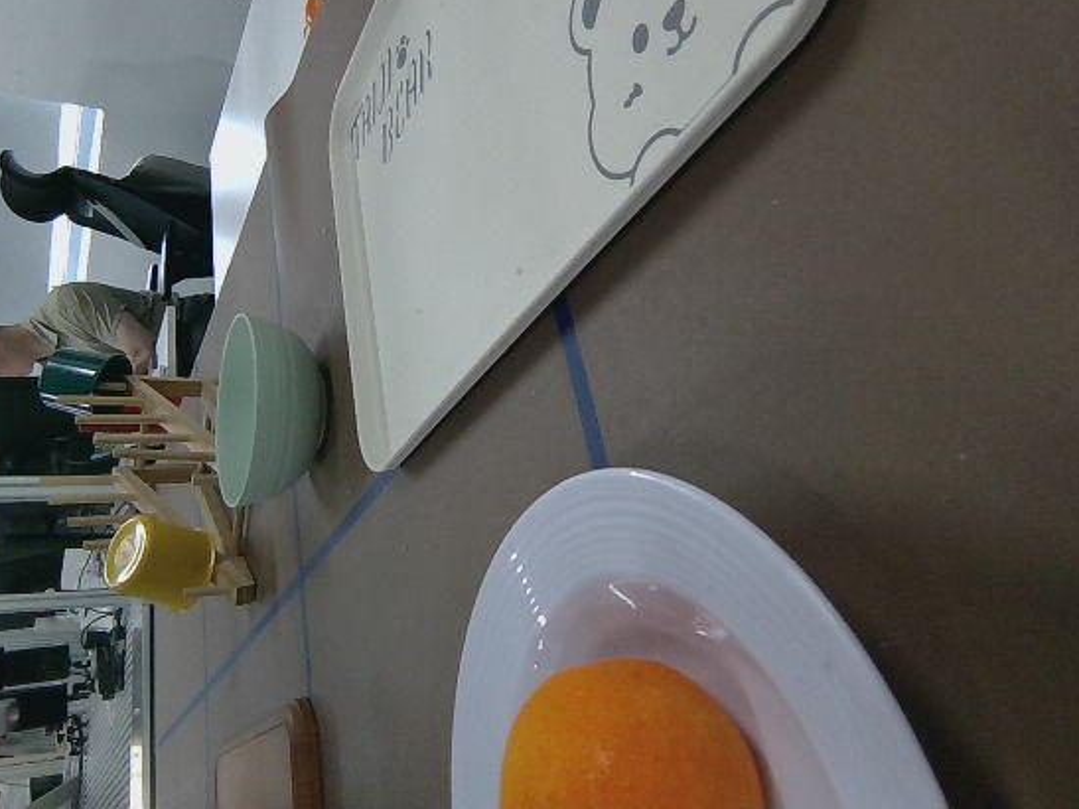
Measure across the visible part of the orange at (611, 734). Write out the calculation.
Physical size ≈ 6.1 cm
Edges: (511, 734), (742, 734)
Size in the image = 742 − 511 = 231 px
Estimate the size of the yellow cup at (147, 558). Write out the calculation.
Physical size ≈ 9.3 cm
Edges: (107, 548), (210, 575)
Size in the image = √((210 − 107)² + (575 − 548)²) = 106 px
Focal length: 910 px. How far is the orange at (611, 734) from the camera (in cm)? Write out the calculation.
Distance = focal length × physical size ÷ size in the image = 910 × 6.1 ÷ 231 = 24.0 cm
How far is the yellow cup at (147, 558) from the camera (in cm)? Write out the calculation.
Distance = focal length × physical size ÷ size in the image = 910 × 9.3 ÷ 106 = 79.8 cm
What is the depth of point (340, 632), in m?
0.579
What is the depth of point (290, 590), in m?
0.692
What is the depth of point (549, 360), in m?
0.364
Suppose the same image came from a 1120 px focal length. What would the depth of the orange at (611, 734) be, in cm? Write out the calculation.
Distance = focal length × physical size ÷ size in the image = 1120 × 6.1 ÷ 231 = 29.6 cm
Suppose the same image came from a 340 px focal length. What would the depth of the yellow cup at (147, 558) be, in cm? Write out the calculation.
Distance = focal length × physical size ÷ size in the image = 340 × 9.3 ÷ 106 = 29.8 cm
